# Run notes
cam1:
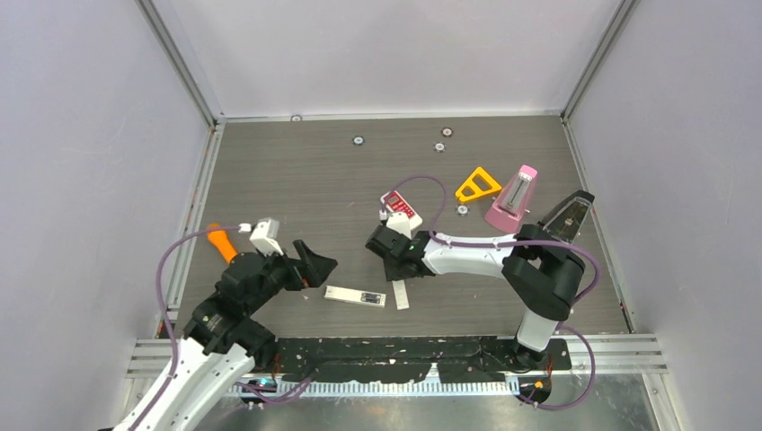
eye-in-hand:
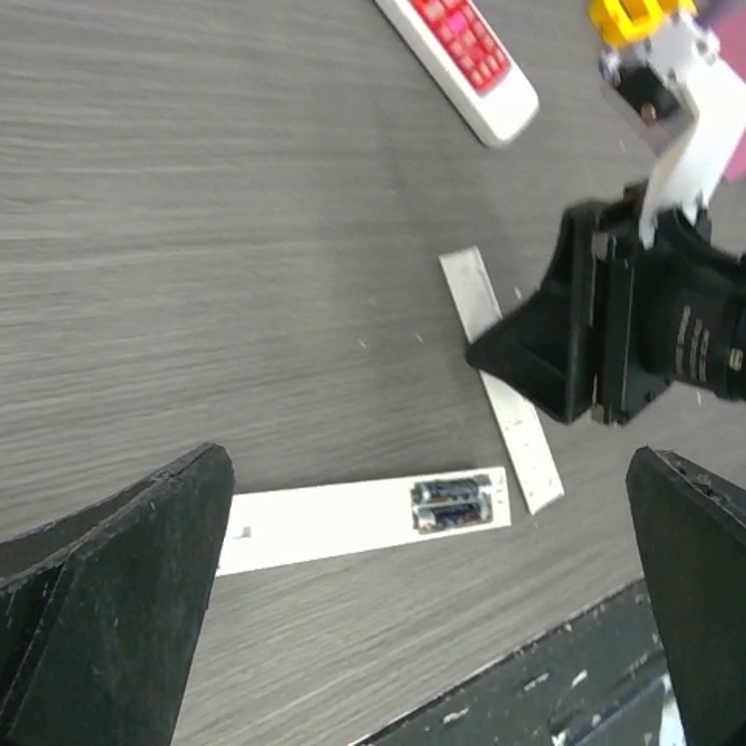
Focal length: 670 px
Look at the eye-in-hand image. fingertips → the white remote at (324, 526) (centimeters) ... 14
